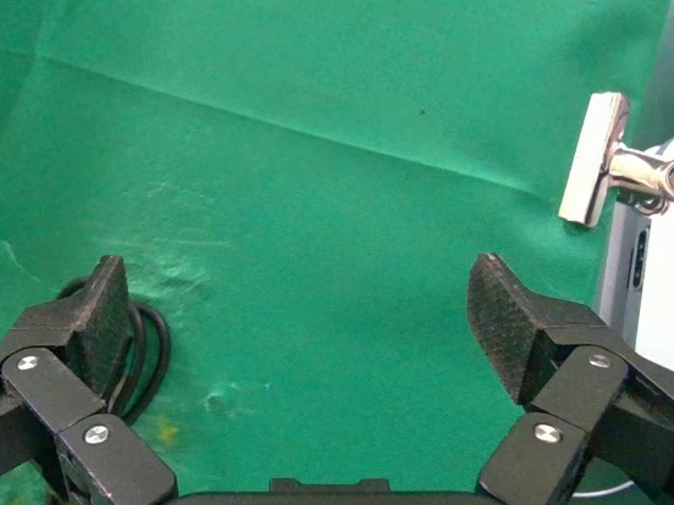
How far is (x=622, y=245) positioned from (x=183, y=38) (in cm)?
27.3

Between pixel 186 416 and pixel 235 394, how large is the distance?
2.9 centimetres

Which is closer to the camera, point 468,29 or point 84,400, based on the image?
point 84,400

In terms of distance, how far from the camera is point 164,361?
0.280 meters

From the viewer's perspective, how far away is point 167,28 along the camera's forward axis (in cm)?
30.1

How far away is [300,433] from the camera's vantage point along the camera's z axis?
0.287 meters

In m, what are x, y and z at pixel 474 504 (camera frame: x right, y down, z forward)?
(0.018, 0.033, 0.074)

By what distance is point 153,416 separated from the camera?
0.914ft

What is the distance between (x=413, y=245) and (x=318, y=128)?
85 mm

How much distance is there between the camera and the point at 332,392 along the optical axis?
0.954 feet

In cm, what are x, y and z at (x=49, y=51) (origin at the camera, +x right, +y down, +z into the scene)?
(-17.0, -11.9, 29.2)

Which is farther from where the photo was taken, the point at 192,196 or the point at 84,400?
the point at 192,196

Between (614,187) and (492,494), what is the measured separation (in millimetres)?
279

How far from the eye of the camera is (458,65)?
314mm

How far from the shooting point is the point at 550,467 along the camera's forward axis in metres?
0.082

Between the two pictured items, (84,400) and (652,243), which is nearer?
(84,400)

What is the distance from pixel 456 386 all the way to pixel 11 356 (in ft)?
0.793

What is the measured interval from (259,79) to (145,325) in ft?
0.506

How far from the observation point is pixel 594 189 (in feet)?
0.997

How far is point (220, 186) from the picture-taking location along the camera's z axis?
295 millimetres

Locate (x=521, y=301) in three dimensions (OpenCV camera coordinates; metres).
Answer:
(0.043, 0.012, 0.134)
